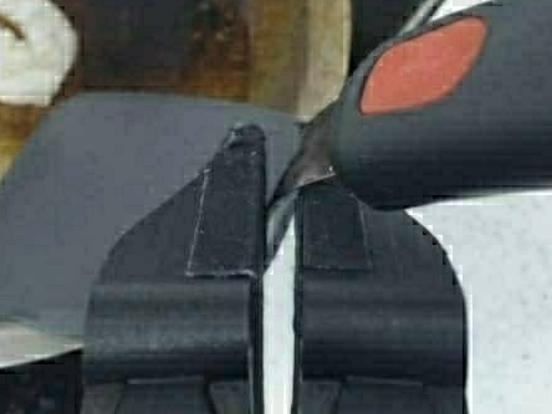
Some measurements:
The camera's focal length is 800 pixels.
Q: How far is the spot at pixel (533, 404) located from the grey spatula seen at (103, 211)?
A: 13.1 centimetres.
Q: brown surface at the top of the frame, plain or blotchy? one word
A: Blotchy
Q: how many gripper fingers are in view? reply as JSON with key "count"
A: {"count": 2}
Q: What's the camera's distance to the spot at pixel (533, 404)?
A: 22.5 centimetres.
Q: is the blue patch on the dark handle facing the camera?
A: The patch is red, not blue.
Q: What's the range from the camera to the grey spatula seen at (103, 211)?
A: 21.6 centimetres.
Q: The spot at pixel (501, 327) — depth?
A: 23.4 centimetres.
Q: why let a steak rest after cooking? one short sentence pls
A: Resting helps the meat hold on to its juices when you cut it.
